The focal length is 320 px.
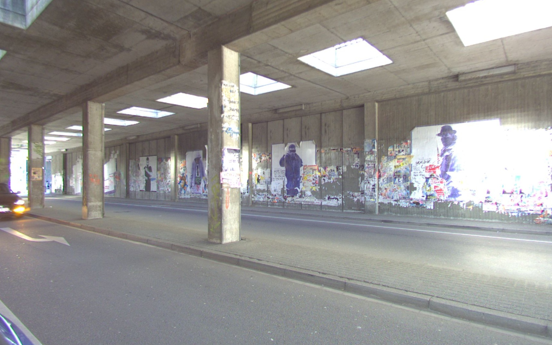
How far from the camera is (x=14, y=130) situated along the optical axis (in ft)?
57.7

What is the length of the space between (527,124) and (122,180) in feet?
89.0

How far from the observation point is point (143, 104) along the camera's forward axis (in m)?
14.3

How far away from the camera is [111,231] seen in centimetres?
865

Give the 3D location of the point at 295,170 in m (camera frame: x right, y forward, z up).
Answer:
(0.93, 15.77, 0.11)

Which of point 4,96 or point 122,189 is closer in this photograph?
point 4,96

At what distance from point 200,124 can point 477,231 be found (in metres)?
15.7

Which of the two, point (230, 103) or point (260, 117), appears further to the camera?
point (260, 117)

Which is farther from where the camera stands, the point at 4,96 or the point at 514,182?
the point at 4,96

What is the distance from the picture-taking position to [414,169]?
12.3 meters

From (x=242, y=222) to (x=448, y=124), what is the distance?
8.64 m

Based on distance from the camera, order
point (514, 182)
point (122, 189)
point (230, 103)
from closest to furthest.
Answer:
point (230, 103), point (514, 182), point (122, 189)

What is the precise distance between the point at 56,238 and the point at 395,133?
11.8 meters

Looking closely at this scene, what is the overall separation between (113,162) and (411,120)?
83.3 ft

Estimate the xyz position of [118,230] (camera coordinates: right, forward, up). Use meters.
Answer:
(-4.33, 8.66, -1.55)

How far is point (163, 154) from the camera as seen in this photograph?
23195 mm

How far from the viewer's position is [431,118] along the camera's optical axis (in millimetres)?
11867

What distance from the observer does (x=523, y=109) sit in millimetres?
10236

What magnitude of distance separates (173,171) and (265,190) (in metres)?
8.29

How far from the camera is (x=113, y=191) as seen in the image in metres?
28.2

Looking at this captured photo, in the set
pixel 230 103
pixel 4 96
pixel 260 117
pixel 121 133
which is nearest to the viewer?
pixel 230 103

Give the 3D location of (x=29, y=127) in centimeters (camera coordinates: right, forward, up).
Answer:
(-1225, 1558, 217)

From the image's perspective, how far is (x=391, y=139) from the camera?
42.1ft
